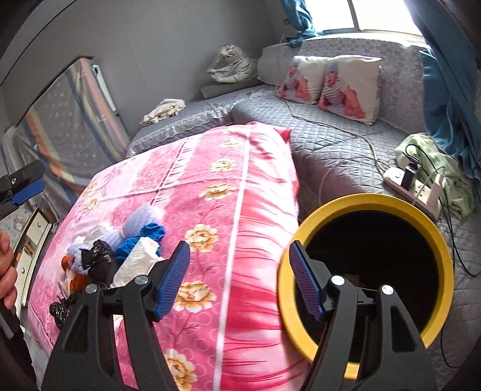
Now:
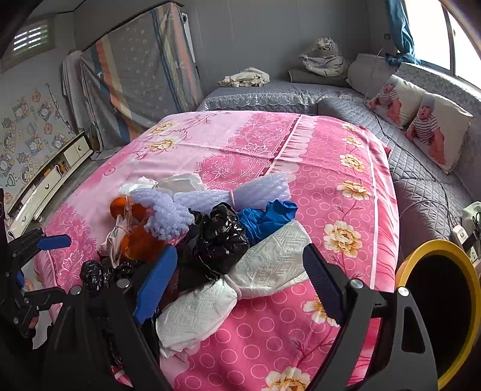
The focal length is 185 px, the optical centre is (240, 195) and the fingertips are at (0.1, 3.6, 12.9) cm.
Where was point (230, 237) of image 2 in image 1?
[98, 259]
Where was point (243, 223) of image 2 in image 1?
[123, 249]
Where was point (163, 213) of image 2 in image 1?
[78, 258]
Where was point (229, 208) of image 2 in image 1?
[99, 242]
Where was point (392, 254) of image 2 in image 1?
[263, 235]
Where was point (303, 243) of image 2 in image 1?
[142, 251]
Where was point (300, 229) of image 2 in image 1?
[141, 242]
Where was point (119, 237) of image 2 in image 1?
[68, 283]
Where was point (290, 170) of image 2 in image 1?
[168, 195]
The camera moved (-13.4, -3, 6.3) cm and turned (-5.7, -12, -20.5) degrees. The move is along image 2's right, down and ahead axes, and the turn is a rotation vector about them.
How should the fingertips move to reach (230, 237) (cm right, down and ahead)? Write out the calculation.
Same point in image 1: (98, 259)
Lens distortion: too large to triangulate
Depth ≈ 13.5 cm
Right of the camera = (x − centre x) × depth / focal length = (230 − 240) × 13.5 / 185 = -0.7 cm
Down from the camera = (y − centre y) × depth / focal length = (237 − 195) × 13.5 / 185 = 3.1 cm
From the fingertips = (right, down, depth) − fingertips = (-0.7, 3.1, 13.5) − (0.1, 3.6, 12.9) = (-0.8, -0.5, 0.6) cm
Would the fingertips close on that exact spot? maybe
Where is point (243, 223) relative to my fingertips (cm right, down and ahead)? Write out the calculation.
Same point in image 1: (123, 249)
Lens distortion: too large to triangulate
Depth ≈ 19.2 cm
Right of the camera = (x − centre x) × depth / focal length = (243 − 240) × 19.2 / 185 = 0.3 cm
Down from the camera = (y − centre y) × depth / focal length = (223 − 195) × 19.2 / 185 = 2.9 cm
From the fingertips = (right, down, depth) − fingertips = (0.3, 2.9, 19.2) − (0.1, 3.6, 12.9) = (0.2, -0.7, 6.3) cm
Would the fingertips close on that exact spot? no
